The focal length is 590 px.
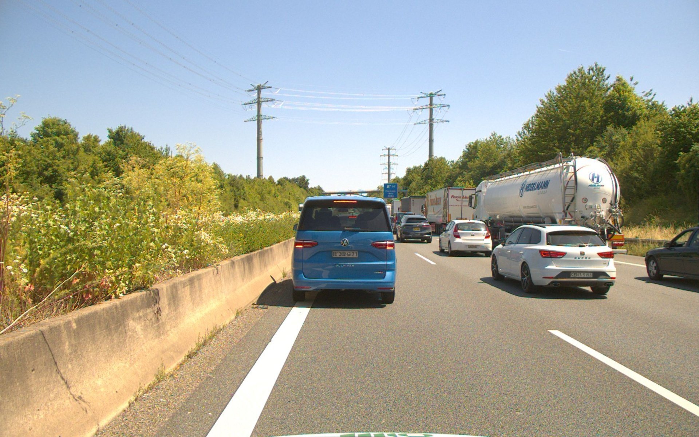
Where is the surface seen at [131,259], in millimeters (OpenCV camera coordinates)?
(-2054, 388, 5388)

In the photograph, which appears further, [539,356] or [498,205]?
[498,205]

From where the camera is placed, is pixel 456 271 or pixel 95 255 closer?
pixel 95 255

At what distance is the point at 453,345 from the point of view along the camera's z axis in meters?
7.16

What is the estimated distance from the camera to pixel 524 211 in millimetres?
26358

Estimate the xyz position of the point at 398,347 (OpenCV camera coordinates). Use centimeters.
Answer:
(52, 151, 704)

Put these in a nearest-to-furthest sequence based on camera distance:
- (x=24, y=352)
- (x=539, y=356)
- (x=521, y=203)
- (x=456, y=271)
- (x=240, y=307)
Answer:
1. (x=24, y=352)
2. (x=539, y=356)
3. (x=240, y=307)
4. (x=456, y=271)
5. (x=521, y=203)

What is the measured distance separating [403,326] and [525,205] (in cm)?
1864

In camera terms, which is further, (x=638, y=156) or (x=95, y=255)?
(x=638, y=156)

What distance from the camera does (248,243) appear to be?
11323 millimetres

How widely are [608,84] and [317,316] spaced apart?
183 feet

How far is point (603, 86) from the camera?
59362mm

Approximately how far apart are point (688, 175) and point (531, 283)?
26.8 meters

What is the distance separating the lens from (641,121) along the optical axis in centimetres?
4828

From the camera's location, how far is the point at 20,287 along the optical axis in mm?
3941

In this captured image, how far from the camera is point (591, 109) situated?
177 feet

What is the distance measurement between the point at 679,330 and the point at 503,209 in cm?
2154

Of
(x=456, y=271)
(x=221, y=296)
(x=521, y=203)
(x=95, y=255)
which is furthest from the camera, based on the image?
(x=521, y=203)

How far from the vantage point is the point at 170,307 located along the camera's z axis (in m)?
6.30

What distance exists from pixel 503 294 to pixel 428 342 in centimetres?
531

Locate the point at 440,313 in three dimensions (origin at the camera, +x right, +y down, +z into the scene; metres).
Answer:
(1.39, 1.52, 9.54)

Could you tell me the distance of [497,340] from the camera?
751 centimetres

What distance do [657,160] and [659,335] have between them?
126ft
